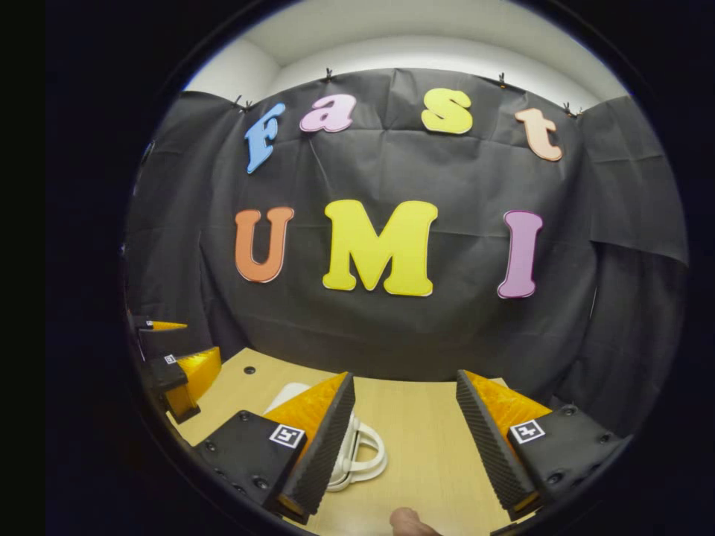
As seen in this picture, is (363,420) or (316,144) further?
(316,144)

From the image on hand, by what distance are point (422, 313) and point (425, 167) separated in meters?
0.53

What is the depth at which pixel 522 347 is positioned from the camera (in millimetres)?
674

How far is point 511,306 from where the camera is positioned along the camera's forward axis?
2.218 ft

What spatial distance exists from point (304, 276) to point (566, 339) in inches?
39.77

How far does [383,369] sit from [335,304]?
318mm

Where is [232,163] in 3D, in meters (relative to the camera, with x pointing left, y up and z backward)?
(0.594, 0.551, -0.927)

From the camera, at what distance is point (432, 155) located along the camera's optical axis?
2.266 feet

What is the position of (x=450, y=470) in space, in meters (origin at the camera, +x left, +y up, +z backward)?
(-0.187, -0.522, -0.338)

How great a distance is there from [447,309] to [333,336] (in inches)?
16.12

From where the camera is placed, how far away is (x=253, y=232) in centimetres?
90.6

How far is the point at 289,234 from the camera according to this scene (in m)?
0.85

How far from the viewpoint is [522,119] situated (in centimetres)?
59.4

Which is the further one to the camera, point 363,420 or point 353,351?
point 353,351

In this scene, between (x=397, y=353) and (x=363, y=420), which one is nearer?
(x=363, y=420)

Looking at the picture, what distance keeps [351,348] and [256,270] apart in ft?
1.64

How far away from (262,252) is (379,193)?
0.50 m

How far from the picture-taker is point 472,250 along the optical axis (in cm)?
68.7

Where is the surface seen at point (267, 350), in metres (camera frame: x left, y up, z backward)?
(0.396, -0.380, -0.942)

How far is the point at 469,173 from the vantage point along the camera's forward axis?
66.8 cm

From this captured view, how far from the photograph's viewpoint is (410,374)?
30.92 inches
